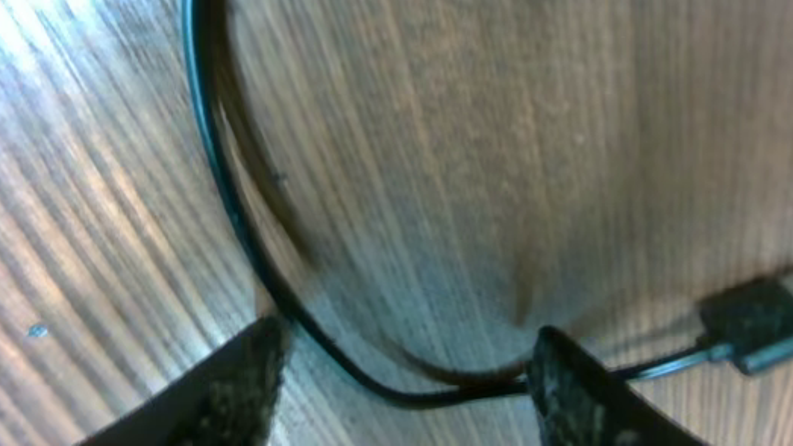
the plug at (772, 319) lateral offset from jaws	right by 7.6 cm
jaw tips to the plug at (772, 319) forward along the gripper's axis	0.7 cm
